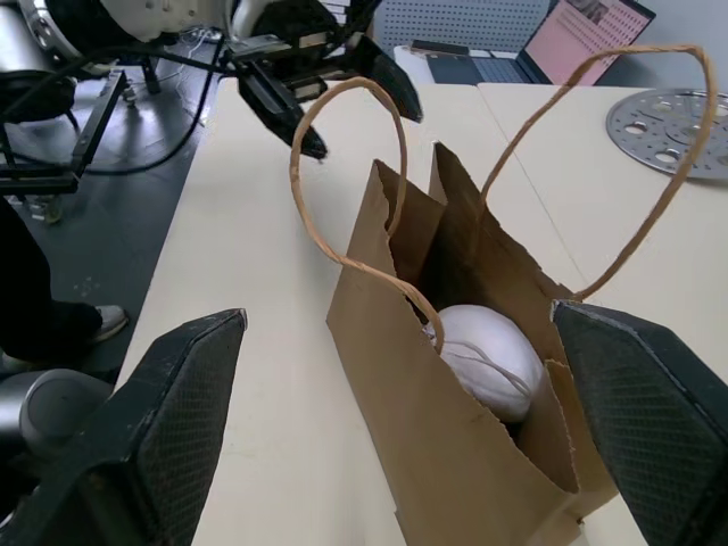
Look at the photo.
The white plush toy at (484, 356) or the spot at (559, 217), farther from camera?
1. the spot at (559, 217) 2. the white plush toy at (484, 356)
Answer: 1. the spot at (559, 217)
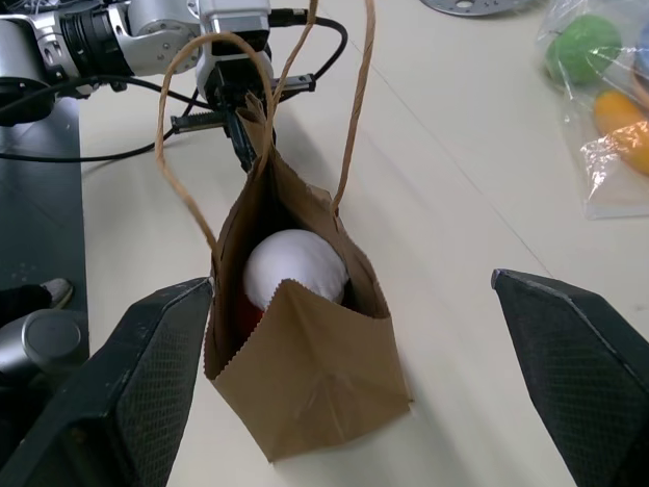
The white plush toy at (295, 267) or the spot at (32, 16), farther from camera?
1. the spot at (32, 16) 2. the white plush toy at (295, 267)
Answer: 1. the spot at (32, 16)
